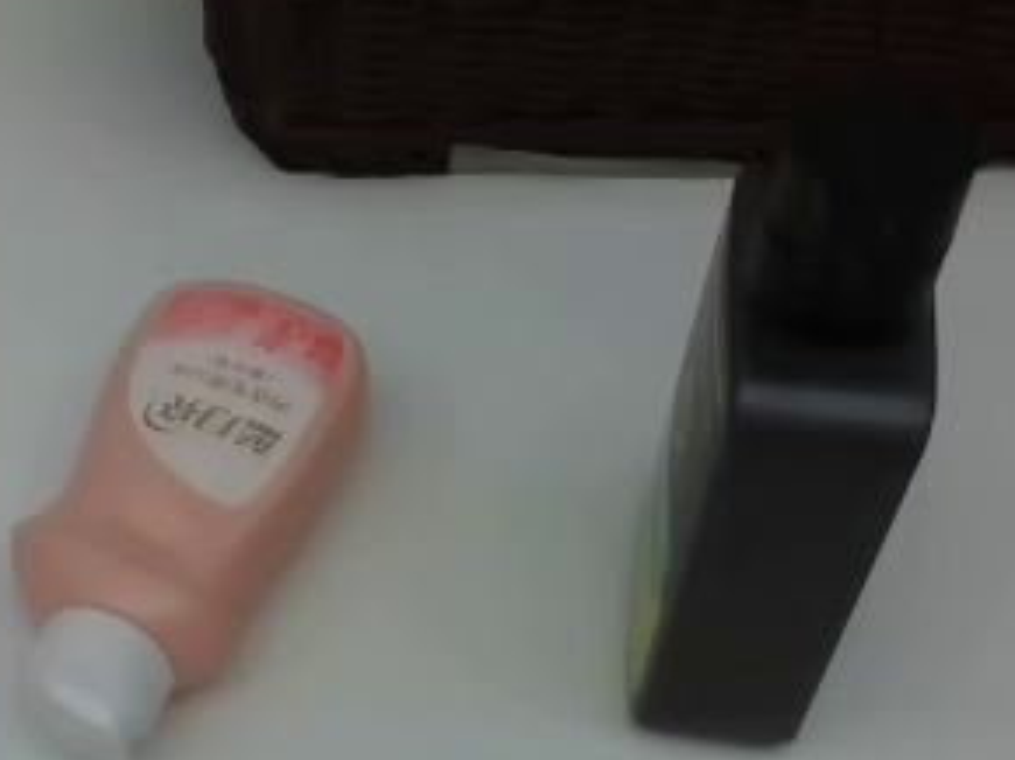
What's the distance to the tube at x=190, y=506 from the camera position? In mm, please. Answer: 427mm
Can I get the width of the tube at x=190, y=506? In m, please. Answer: 0.049m
